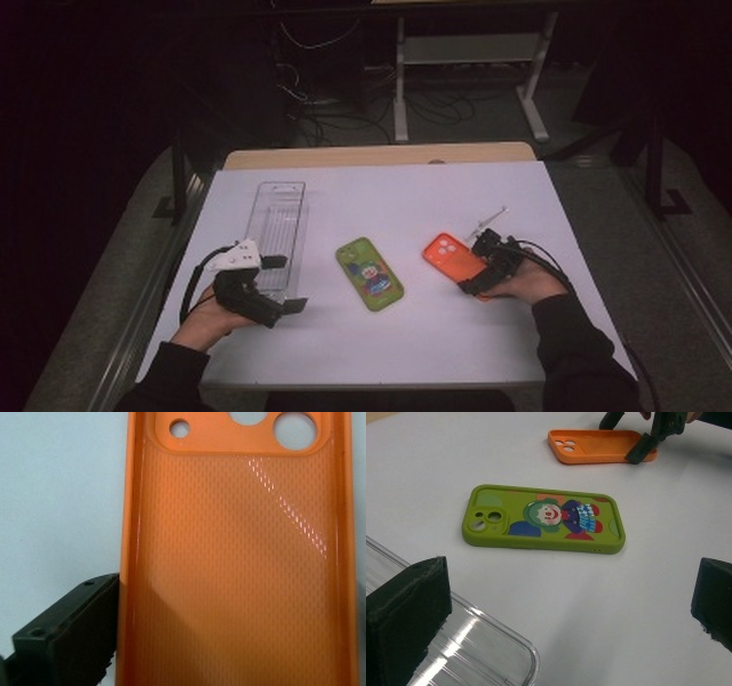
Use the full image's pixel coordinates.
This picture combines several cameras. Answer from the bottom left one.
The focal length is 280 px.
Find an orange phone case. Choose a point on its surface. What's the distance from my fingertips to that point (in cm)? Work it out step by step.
Where the fingertips would meet: pixel (240, 581), depth ≈ 11.2 cm
Orange phone case: pixel (238, 578), depth ≈ 8.6 cm
Ahead = object depth − fingertip depth = 8.6 − 11.2 = -2.6 cm
Right of the fingertips ≈ -0.3 cm
Down from the fingertips ≈ -0.2 cm
Straight-line distance = √(ahead² + right² + down²) = √((-2.6)² + (-0.3)² + (-0.2)²) = 2.6 cm
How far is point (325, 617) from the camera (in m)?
0.08
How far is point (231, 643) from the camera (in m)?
0.08
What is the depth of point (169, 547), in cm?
8.8
